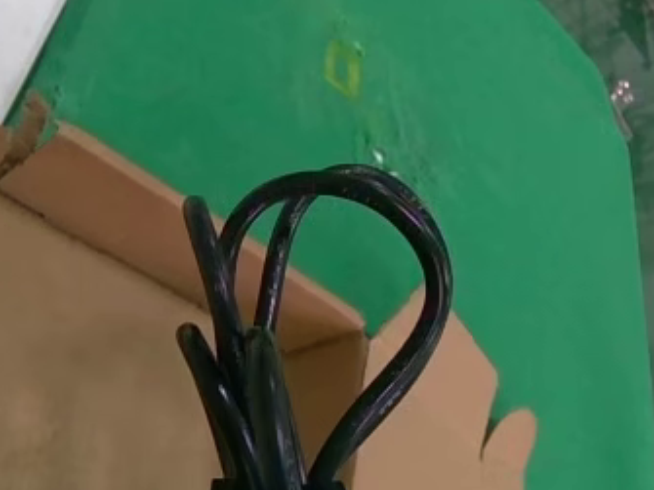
Looking through the camera, the point at (149, 135) is about thirty-seven centimetres away.
In terms of distance to the camera, between the point at (653, 246) and the point at (229, 43) the larger belongs to the point at (653, 246).
Comparing how far the point at (284, 108) and the point at (399, 41) are from the camera, the farther is the point at (399, 41).
The additional distance from the camera to the point at (473, 41), beyond the point at (389, 141), is fourteen centimetres.
The distance from the point at (229, 43) to the point at (653, 246) is three hundred twenty-one centimetres.
